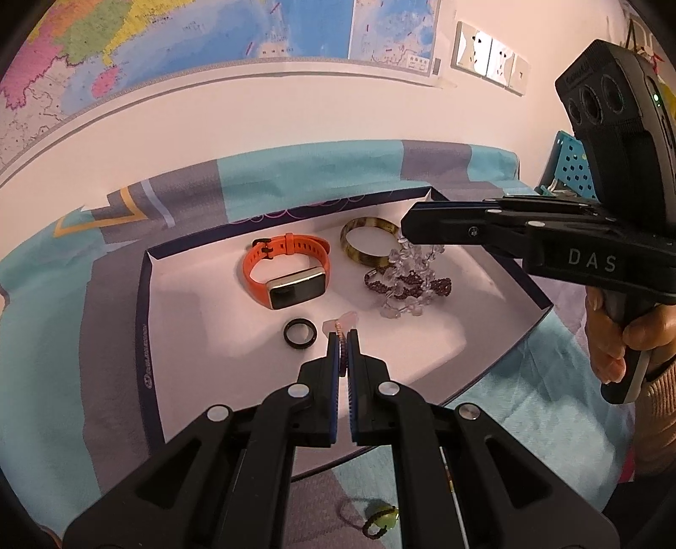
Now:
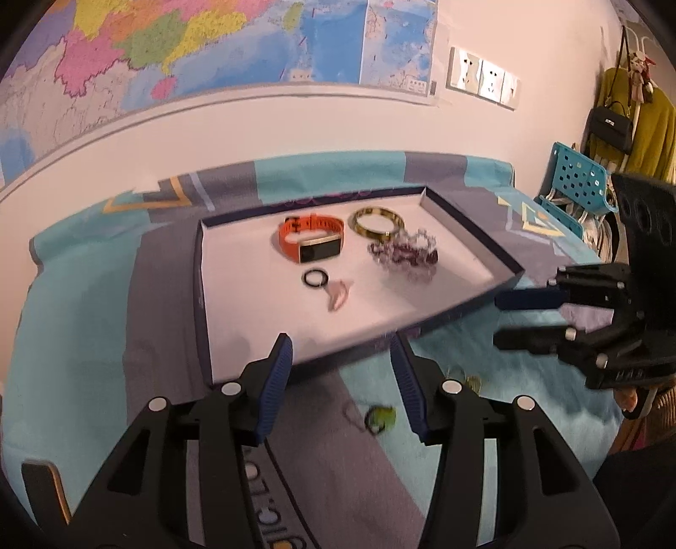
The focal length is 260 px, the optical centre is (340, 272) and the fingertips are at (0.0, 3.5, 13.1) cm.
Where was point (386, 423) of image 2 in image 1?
[387, 525]
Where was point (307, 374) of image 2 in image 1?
[295, 477]
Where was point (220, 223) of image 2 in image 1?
[172, 253]
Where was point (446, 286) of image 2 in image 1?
[464, 331]
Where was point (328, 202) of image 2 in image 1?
[308, 215]
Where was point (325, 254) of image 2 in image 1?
[307, 295]
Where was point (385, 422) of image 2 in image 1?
[386, 525]
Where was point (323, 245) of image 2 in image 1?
[303, 284]
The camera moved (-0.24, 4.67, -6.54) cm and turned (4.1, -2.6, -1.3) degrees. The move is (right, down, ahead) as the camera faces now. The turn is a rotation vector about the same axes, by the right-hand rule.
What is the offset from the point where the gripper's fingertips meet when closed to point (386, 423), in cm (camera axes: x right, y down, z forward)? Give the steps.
Same point in image 1: (387, 525)
Lens distortion: too large to triangulate
Depth by eye ~ 14.2 cm
Right of the camera ~ 2.9 cm
Down from the camera ~ 9.5 cm
Offset = (right, down, depth) - fingertips = (2.9, 9.5, 14.2) - (0.0, 3.5, 13.1) = (2.9, 6.0, 1.1) cm
Between the fingers? no
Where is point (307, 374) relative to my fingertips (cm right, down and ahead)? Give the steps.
Same point in image 1: (295, 477)
Lens distortion: too large to triangulate
Depth by eye ~ 15.9 cm
Right of the camera ~ -2.1 cm
Down from the camera ~ 6.6 cm
Offset = (right, down, depth) - fingertips = (-2.1, 6.6, 15.9) - (0.0, 3.5, 13.1) = (-2.1, 3.1, 2.8) cm
Between the fingers? no
